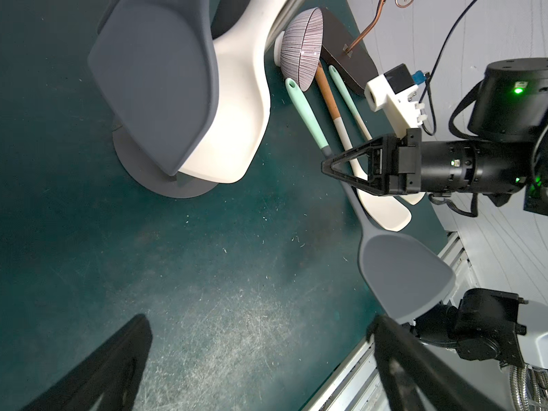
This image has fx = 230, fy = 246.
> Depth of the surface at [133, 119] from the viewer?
0.153 m
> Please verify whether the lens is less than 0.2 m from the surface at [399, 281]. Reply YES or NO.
NO
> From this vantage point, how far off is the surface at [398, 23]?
0.554 m
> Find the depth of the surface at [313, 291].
0.339 m
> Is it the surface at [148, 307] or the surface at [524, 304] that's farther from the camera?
the surface at [524, 304]
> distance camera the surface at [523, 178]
0.241 m
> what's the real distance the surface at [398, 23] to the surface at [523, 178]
0.496 m
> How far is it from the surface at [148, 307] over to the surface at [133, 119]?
0.169 m
